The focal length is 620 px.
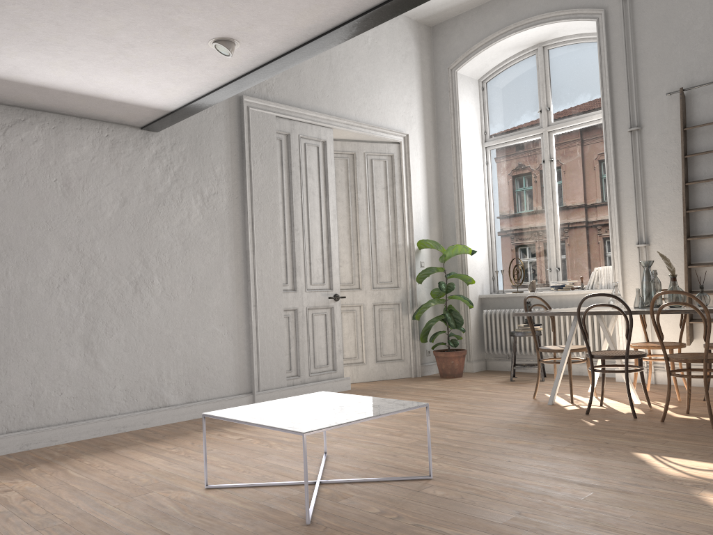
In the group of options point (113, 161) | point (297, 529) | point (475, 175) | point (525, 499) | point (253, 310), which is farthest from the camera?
point (475, 175)

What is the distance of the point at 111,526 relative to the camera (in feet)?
8.98

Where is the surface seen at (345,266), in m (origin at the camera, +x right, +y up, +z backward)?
(-0.13, 0.07, -7.12)

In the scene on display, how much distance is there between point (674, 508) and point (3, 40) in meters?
4.08

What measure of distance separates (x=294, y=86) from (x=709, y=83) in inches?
154

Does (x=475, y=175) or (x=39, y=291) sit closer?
(x=39, y=291)

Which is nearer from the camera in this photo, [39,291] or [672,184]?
[39,291]

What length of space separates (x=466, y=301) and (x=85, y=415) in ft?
13.9

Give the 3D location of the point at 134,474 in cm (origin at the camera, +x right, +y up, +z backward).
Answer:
(-129, -117, -360)

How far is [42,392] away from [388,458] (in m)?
2.61

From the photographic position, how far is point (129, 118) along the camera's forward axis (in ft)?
15.9

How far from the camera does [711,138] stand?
566 centimetres

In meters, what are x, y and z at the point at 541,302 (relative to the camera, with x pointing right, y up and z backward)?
(2.15, -0.35, -7.20)

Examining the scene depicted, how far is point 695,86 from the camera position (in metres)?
5.70

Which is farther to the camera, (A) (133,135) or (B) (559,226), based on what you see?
(B) (559,226)

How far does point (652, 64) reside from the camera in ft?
19.8

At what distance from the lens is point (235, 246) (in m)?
5.71

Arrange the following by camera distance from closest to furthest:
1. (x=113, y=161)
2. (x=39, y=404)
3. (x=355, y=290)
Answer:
1. (x=39, y=404)
2. (x=113, y=161)
3. (x=355, y=290)

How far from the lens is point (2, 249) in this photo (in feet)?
14.3

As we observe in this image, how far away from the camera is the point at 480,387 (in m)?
6.29

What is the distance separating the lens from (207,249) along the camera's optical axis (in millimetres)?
5502

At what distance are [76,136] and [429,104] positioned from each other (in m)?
4.51

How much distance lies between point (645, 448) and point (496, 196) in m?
4.71
